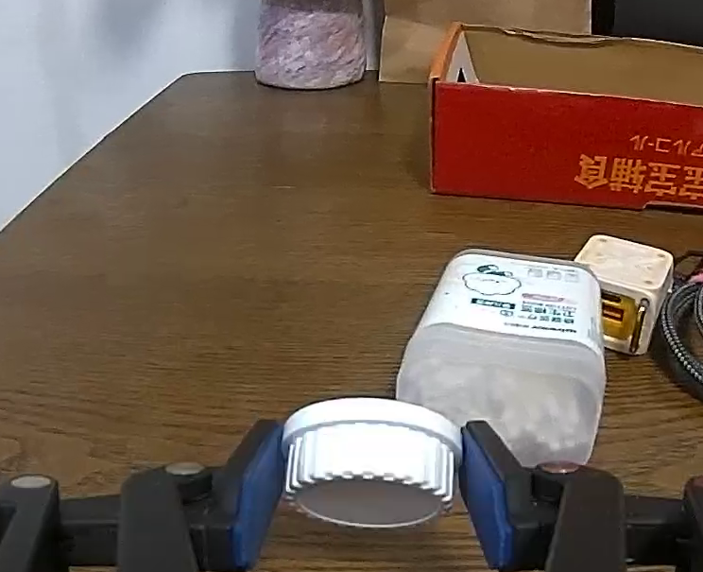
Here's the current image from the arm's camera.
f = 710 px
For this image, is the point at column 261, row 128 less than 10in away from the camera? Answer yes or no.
No.
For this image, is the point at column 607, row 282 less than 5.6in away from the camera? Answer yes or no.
No.
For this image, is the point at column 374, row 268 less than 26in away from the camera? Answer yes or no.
Yes.
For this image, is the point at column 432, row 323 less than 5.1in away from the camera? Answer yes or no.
No.
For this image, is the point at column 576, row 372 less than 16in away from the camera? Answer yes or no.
Yes.
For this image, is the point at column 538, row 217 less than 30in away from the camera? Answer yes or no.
Yes.
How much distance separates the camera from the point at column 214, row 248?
14.7in.
